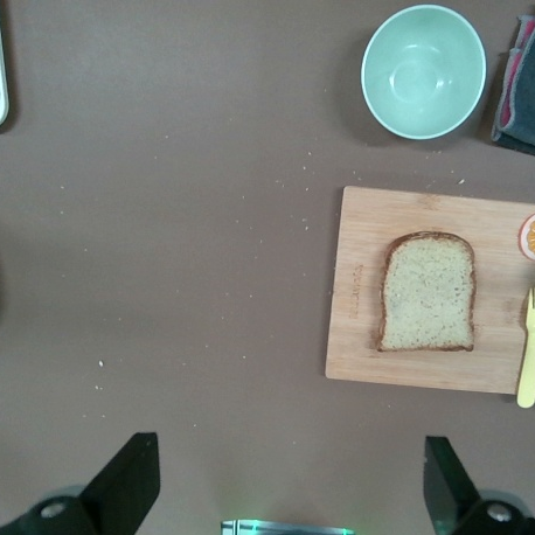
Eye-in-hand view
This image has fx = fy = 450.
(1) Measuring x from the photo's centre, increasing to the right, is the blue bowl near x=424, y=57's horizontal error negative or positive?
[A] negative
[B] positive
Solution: B
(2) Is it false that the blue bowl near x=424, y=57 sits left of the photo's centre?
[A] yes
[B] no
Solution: A
